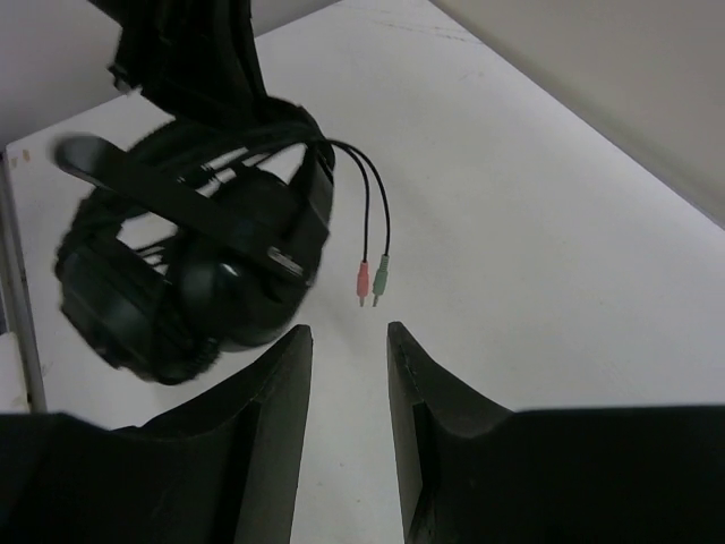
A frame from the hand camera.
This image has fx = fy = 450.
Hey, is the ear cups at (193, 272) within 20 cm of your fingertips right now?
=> Yes
